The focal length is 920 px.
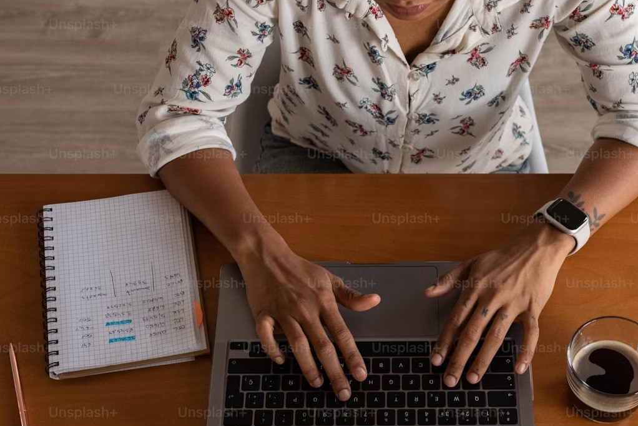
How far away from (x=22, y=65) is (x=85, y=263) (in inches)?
59.7

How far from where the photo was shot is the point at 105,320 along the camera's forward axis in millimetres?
1209

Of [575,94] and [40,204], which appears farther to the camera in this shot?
[575,94]

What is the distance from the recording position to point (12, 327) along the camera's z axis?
4.03 ft

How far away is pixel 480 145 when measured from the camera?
1595mm

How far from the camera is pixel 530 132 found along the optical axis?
165cm

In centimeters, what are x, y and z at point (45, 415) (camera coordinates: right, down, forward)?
(-33, 24, 116)

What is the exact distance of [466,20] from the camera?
1316mm

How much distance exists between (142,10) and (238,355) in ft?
5.73

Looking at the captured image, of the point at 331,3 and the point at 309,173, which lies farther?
the point at 309,173

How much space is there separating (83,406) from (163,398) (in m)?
0.10

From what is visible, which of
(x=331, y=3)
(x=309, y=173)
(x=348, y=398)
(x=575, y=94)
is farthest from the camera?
(x=575, y=94)

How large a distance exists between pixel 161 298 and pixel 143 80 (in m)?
1.45

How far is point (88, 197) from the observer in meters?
1.33

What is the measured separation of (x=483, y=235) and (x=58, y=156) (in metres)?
1.52

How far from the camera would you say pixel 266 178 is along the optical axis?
1.33m

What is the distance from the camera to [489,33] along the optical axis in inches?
53.0

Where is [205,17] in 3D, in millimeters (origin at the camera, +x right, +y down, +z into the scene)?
(-161, -279, 1319)

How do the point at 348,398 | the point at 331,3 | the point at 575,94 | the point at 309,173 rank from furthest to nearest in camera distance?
the point at 575,94, the point at 309,173, the point at 331,3, the point at 348,398

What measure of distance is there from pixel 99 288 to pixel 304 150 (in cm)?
56

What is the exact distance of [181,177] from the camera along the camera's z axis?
1.30 meters

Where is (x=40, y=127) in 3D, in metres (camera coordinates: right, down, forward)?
(-0.73, -0.23, 2.51)

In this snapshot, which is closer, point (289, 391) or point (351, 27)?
point (289, 391)
